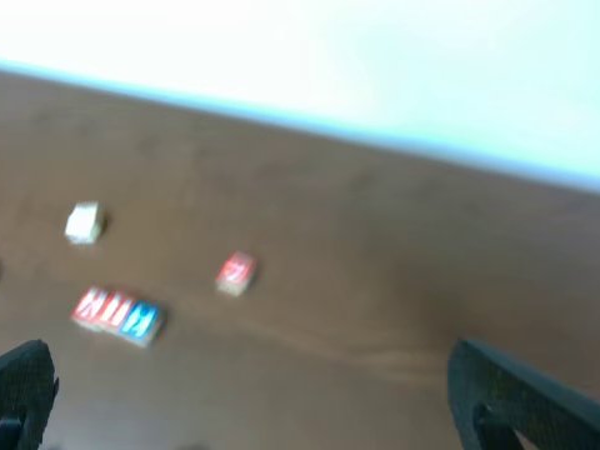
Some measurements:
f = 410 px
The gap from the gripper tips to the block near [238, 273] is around 0.394 m.
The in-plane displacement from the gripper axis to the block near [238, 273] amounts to 0.009 m to the left and 0.186 m down.
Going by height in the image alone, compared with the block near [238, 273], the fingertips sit lower.
